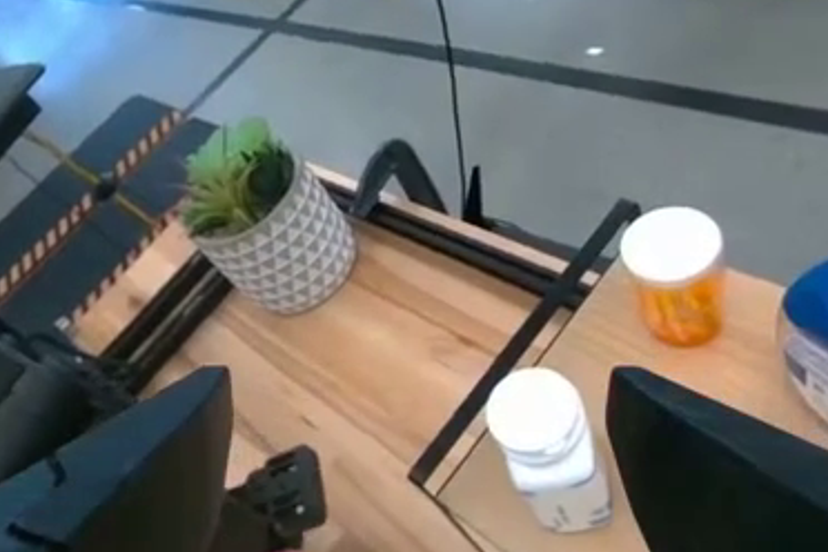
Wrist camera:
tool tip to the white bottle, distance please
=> 21.1 cm
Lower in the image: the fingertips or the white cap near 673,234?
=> the fingertips
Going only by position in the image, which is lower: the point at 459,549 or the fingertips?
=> the point at 459,549
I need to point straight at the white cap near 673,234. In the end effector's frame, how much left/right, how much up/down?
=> 14.3 cm right, 5.2 cm down
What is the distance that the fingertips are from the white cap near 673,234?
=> 28.4 cm
